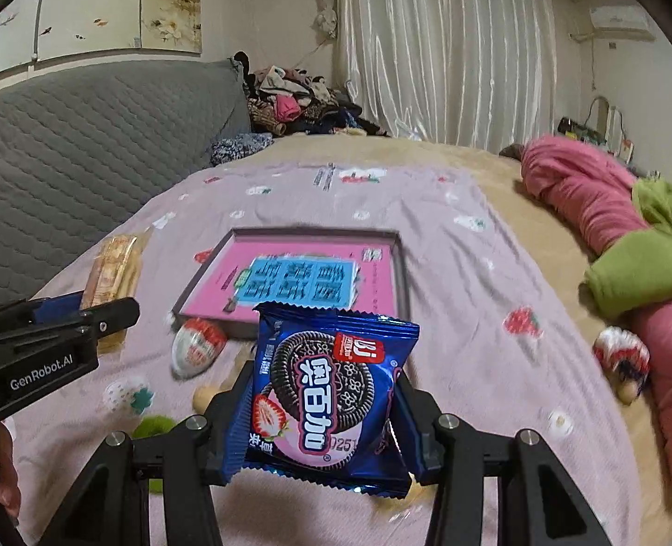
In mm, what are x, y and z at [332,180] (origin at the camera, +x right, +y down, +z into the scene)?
(-10, -260, 780)

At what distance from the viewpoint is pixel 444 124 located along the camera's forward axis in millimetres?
2221

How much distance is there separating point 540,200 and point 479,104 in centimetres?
200.3

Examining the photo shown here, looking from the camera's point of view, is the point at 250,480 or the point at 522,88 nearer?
the point at 250,480

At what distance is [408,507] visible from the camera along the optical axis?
0.540 ft

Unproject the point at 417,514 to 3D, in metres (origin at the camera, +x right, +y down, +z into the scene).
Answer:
(0.068, 0.188, 0.159)

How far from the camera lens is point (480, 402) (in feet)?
0.787

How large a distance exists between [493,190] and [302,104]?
142.7 centimetres

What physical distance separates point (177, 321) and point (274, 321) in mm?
298

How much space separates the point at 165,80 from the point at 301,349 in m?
1.326

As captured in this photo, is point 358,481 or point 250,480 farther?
point 250,480

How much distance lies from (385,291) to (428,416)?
326 mm

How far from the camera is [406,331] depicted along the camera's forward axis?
4.32 inches

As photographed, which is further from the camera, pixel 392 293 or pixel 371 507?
pixel 392 293

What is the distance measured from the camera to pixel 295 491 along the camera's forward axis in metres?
0.179

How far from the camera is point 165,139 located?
88.4cm

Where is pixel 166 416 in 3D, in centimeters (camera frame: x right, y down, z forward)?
(-17.6, 14.7, 23.1)

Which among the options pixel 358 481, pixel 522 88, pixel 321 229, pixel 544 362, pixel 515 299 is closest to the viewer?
pixel 358 481

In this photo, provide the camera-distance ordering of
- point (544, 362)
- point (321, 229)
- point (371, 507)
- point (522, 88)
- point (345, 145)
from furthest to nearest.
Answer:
point (522, 88) → point (345, 145) → point (321, 229) → point (544, 362) → point (371, 507)

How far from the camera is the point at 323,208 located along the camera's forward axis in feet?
2.005

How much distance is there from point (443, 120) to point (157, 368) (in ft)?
8.894

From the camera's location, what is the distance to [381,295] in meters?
0.390

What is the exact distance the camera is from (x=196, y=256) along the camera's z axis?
0.489 metres
